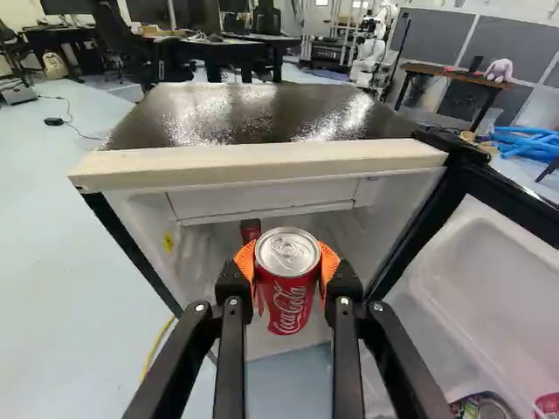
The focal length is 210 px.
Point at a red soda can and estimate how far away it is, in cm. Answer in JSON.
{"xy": [286, 250], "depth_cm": 15.6}
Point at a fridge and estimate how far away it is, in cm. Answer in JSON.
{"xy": [443, 239], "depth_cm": 26.4}
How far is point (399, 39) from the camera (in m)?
2.424
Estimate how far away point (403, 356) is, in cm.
9.5
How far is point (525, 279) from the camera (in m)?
0.231
